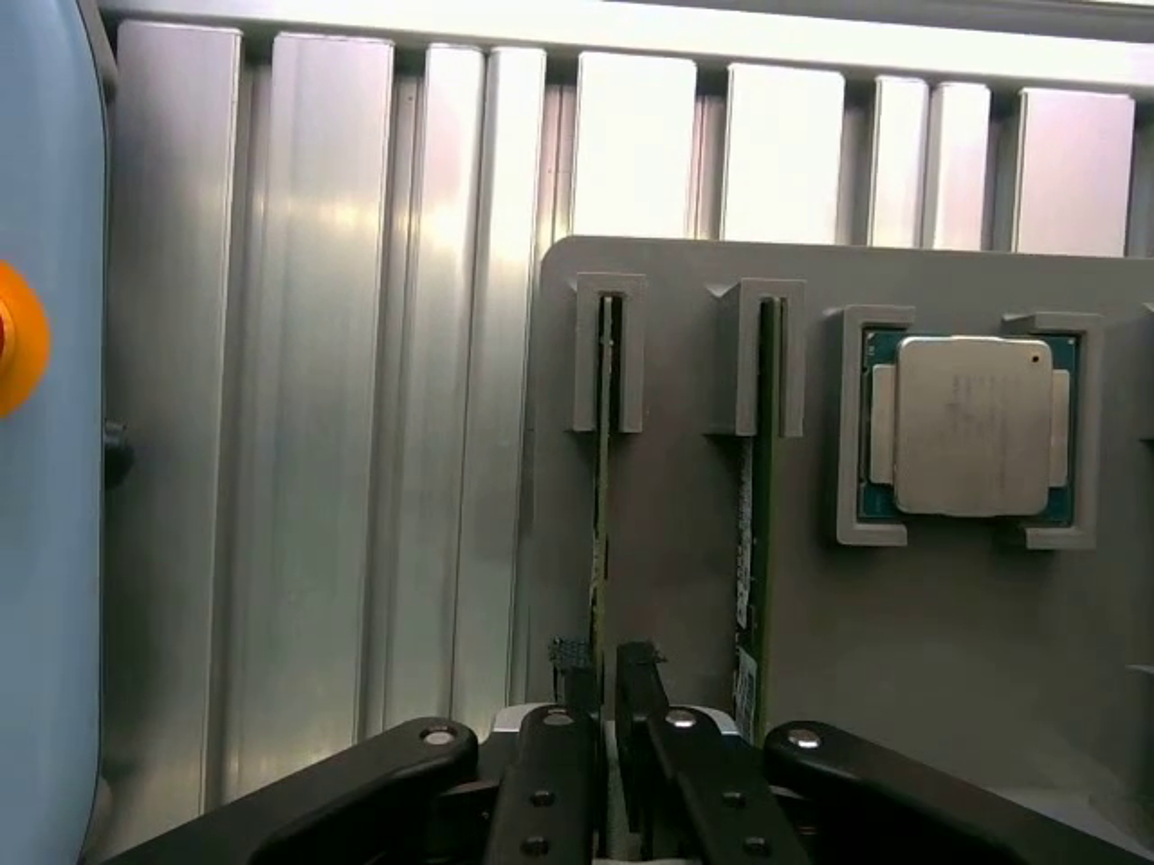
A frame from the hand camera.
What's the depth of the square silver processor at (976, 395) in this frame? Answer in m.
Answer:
About 0.168 m from the camera.
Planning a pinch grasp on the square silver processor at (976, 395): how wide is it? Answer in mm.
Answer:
roughly 38 mm
